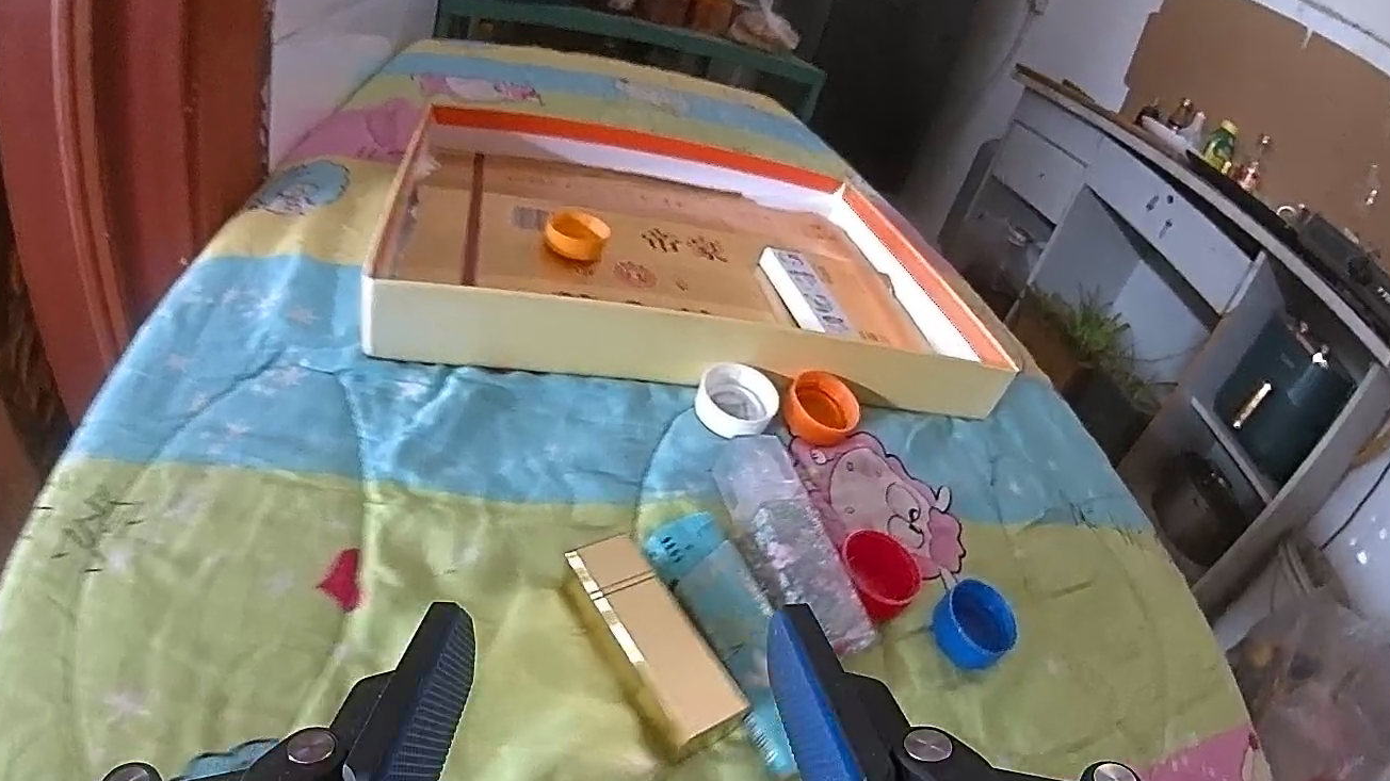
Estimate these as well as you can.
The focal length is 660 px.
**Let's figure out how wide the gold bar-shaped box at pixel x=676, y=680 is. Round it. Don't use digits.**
two centimetres

